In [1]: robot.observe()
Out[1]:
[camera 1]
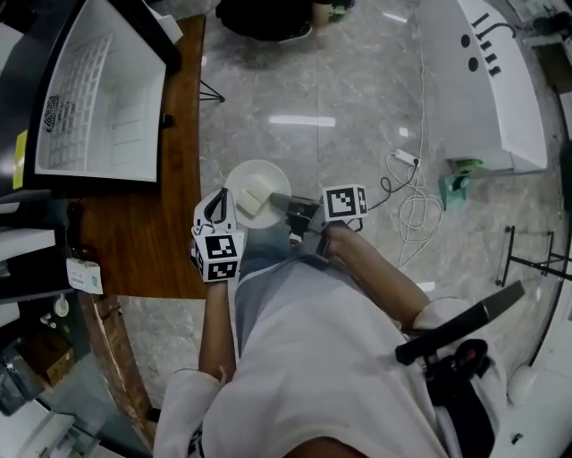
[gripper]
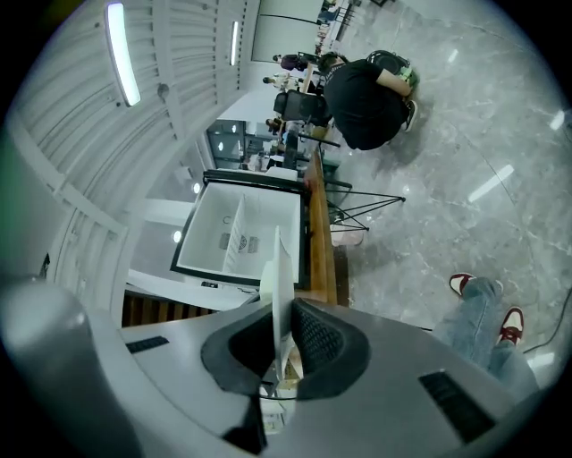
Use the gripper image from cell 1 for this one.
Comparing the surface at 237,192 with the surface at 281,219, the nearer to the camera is the surface at 237,192.
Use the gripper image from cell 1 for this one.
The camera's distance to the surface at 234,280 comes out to 45.7 centimetres.
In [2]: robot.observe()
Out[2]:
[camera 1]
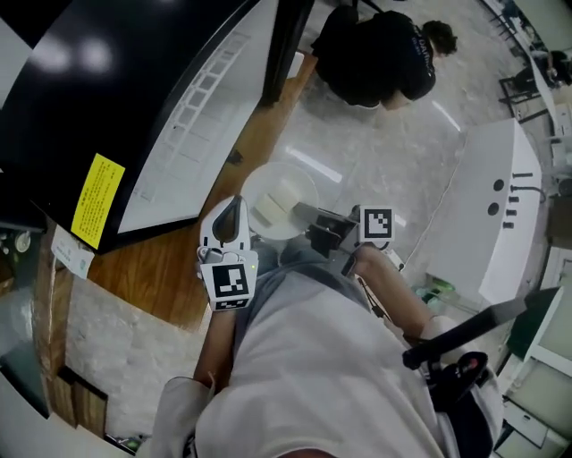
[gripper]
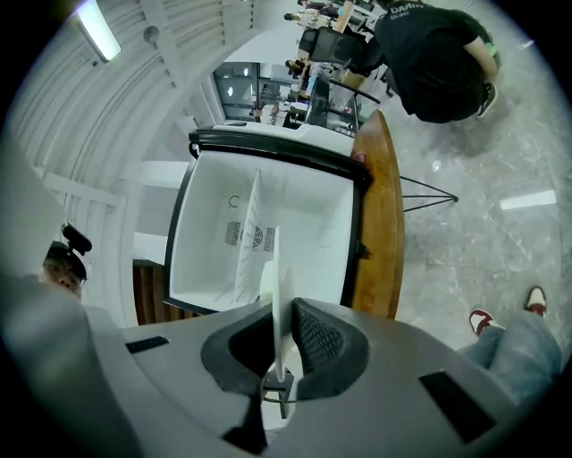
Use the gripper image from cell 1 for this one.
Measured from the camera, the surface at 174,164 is 190.0 centimetres away.
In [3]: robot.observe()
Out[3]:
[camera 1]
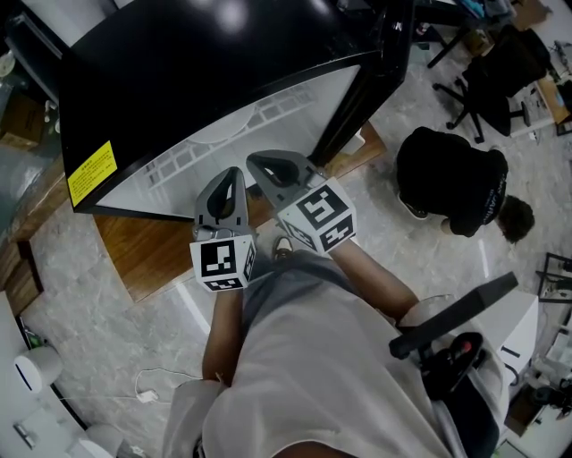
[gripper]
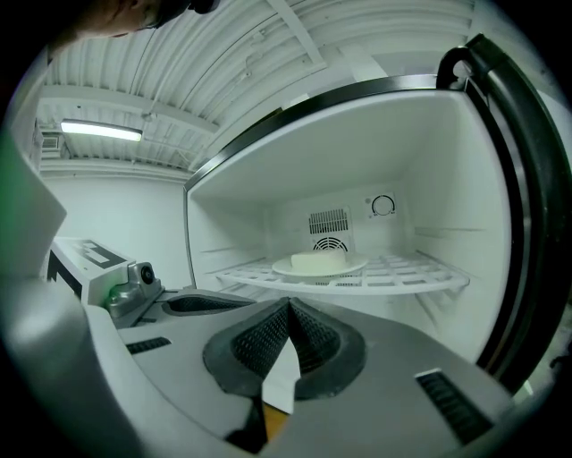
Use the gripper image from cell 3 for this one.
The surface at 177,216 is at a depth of 284.7 centimetres.
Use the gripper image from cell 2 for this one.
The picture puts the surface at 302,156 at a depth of 33.0 centimetres.
